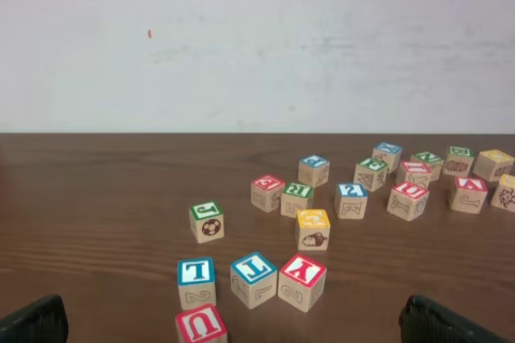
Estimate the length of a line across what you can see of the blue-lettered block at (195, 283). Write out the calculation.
True size ≈ 2.9 cm
Edges: (179, 285), (214, 281)
Size in the image = √((214 - 179)² + (285 - 281)²) = 35 px
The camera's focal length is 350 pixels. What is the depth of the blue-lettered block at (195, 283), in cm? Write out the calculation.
Distance = focal length × true size / size in the image = 350 × 2.9 / 35 = 29.0 cm
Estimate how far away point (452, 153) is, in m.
0.460
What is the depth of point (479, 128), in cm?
57.9
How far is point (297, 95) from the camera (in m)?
0.579
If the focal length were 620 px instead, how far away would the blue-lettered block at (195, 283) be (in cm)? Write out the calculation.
Distance = focal length × true size / size in the image = 620 × 2.9 / 35 = 51.4 cm
